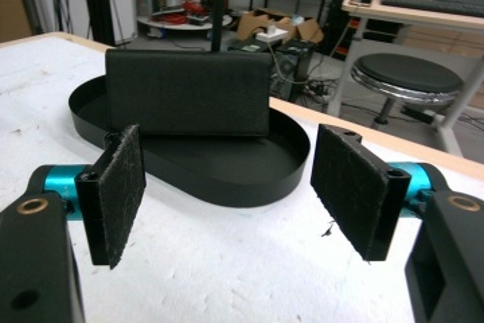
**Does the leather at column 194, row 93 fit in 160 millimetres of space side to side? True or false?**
True.

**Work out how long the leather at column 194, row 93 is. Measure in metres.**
0.182 metres.

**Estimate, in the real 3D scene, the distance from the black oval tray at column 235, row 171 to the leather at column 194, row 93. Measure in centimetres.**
10.0 centimetres.

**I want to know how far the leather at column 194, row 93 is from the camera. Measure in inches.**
12.9 inches.

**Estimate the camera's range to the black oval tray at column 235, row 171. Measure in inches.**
11.9 inches.

